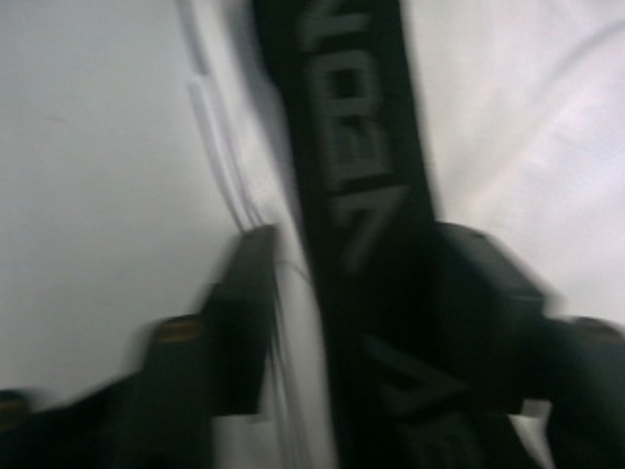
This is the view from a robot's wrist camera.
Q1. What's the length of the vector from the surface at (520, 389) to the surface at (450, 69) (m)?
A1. The 3D distance between the surface at (520, 389) and the surface at (450, 69) comes to 0.101 metres.

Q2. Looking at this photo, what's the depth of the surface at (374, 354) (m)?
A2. The surface at (374, 354) has a depth from the camera of 0.085 metres.

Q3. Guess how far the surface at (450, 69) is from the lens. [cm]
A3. The camera sees the surface at (450, 69) at a depth of 13.2 centimetres.

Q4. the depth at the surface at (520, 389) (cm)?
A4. Measured from the camera, the surface at (520, 389) is 6.8 centimetres away.

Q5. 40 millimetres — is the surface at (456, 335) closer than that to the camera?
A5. No

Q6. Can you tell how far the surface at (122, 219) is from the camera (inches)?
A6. From the viewpoint of this photo, the surface at (122, 219) is 4.3 inches away.

